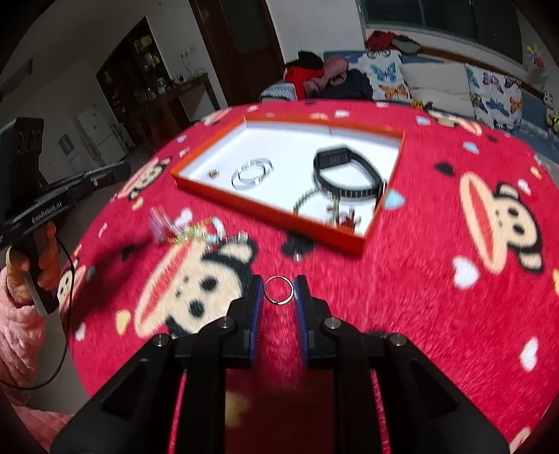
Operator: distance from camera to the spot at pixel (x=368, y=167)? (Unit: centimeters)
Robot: About 22.3 cm from the camera.
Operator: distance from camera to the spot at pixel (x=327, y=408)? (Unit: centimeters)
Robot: About 10.2 cm from the camera.
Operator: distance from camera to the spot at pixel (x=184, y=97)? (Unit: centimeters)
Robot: About 234.9 cm from the camera.
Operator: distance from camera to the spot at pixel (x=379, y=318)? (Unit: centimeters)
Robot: About 13.8 cm from the camera.
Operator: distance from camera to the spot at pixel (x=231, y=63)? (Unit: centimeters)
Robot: About 194.8 cm from the camera.
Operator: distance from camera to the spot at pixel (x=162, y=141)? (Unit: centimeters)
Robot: About 232.6 cm from the camera.
